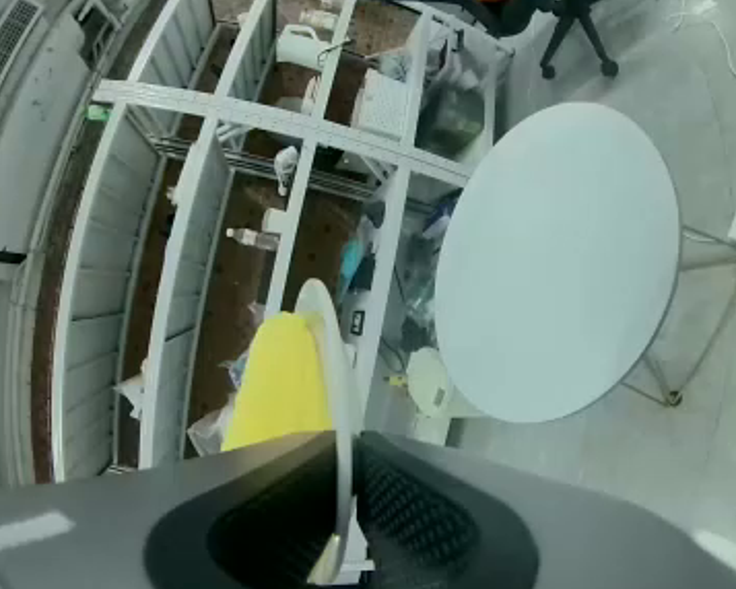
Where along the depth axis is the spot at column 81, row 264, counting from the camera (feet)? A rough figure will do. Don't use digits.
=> three feet
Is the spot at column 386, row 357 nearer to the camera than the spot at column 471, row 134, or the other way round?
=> the spot at column 471, row 134
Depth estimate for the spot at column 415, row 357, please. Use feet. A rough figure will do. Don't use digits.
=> four feet
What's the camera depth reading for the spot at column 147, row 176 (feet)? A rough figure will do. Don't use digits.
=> five feet
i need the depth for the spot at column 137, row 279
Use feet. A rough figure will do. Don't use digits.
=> five feet
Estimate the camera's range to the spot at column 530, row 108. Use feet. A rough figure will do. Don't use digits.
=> four feet
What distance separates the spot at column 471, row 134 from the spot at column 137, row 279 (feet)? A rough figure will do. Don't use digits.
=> seven feet
